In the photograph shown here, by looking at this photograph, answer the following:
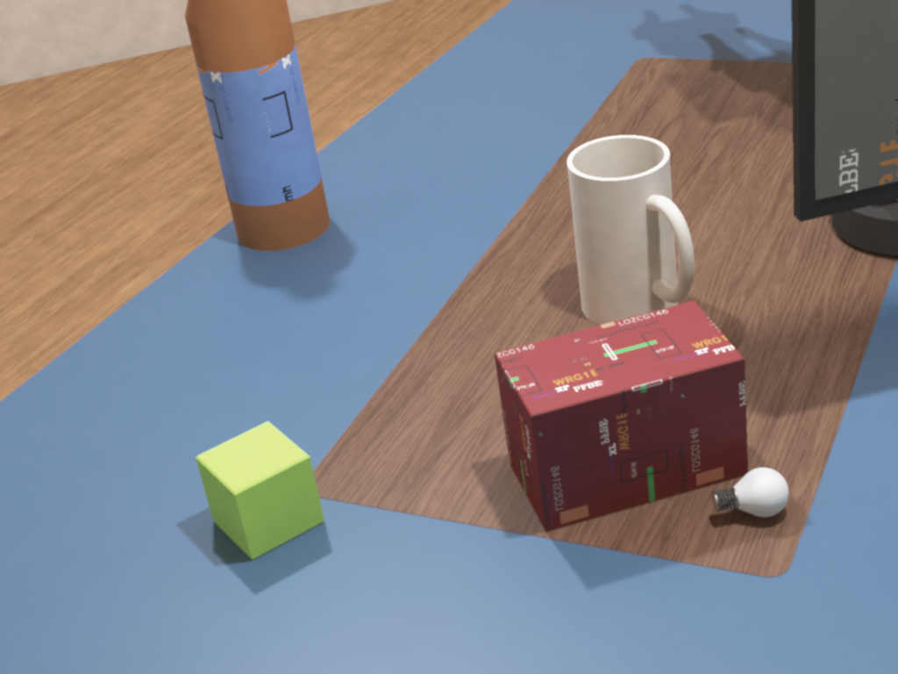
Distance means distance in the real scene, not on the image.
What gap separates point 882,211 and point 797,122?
26.2cm

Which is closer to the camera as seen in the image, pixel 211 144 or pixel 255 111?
pixel 255 111

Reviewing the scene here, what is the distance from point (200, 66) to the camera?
108.8 cm

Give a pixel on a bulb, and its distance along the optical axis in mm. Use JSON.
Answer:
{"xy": [754, 494], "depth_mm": 790}

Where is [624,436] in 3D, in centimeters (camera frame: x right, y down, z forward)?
(9.6, 5.4, 80.0)

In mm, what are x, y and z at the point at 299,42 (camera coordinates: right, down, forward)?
(-439, -864, 4300)

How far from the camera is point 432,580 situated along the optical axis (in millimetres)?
797

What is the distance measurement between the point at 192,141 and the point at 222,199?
388 millimetres

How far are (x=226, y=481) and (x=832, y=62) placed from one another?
0.40 metres

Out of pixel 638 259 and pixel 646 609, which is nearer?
pixel 646 609

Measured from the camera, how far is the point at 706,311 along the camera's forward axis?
3.249 feet

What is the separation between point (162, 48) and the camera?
4398 mm

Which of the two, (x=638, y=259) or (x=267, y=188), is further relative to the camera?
(x=267, y=188)

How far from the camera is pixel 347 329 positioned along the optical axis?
103.5 centimetres

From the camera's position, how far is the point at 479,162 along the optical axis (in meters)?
1.24

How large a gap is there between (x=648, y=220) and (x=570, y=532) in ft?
0.77

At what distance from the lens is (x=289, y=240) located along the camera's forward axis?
114.8cm

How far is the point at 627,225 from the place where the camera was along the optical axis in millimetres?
944

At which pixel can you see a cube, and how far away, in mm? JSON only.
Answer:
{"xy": [260, 489], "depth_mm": 816}
